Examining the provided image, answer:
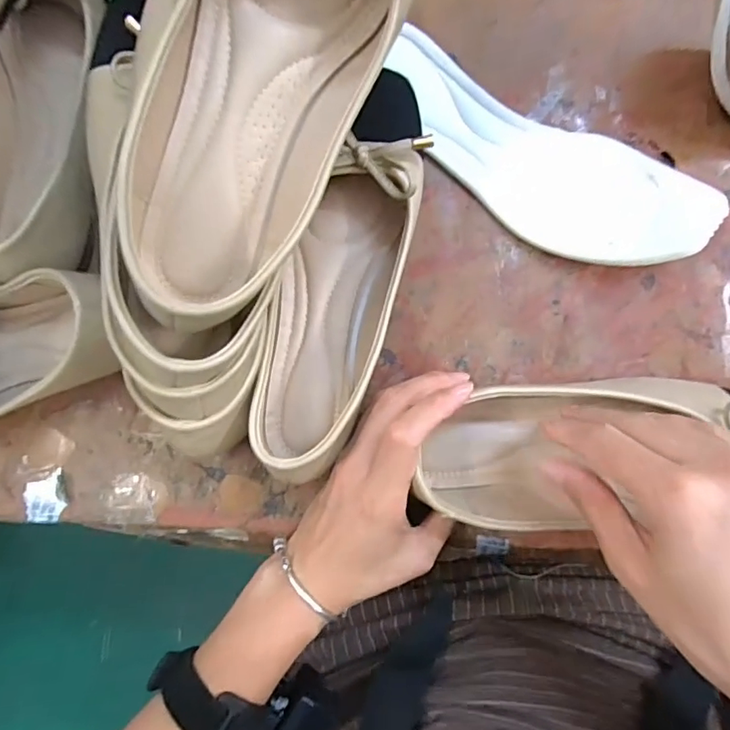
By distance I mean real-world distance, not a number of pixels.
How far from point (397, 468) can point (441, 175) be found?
0.627 feet

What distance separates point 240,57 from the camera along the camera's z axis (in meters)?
0.233

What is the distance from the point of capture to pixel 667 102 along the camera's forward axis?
32.2 cm

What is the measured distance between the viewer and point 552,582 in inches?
14.62

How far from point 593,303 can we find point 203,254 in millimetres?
234

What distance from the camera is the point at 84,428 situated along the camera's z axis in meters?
0.346

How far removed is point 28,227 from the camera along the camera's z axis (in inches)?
11.50

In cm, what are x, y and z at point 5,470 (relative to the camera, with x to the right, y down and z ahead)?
(-24.3, 7.1, 34.7)

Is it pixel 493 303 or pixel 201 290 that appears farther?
pixel 493 303

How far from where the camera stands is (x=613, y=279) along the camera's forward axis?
1.056 feet

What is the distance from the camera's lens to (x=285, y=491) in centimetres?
33.4

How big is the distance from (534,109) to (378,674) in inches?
14.72

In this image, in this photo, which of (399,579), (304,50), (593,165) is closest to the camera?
(304,50)

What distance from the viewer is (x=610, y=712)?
30.5 cm

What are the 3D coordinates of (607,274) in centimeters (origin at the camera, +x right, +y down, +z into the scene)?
(15.2, -5.7, 32.2)

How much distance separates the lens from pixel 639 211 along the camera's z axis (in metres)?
0.300

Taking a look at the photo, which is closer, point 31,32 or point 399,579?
point 399,579

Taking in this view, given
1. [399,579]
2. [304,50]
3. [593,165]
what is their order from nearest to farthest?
1. [304,50]
2. [399,579]
3. [593,165]

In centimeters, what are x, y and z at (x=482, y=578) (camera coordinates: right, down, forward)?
(8.8, 15.9, 38.4)

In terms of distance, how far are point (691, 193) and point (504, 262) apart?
0.352 feet

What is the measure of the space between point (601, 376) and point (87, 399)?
0.335m

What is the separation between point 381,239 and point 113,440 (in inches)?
8.71

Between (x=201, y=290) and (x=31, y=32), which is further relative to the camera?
(x=31, y=32)
